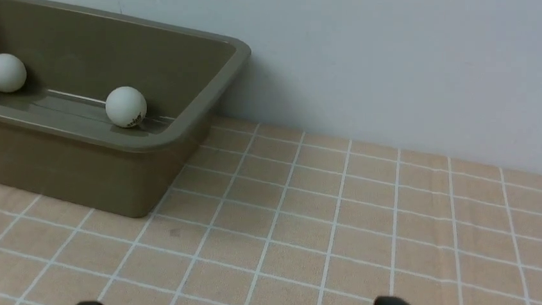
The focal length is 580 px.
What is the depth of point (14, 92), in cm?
62.2
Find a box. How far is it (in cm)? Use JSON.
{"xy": [33, 140], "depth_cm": 42.8}
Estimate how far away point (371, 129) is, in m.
0.59
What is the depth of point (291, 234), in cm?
46.4
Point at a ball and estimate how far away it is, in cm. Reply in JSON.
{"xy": [4, 66], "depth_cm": 59.9}
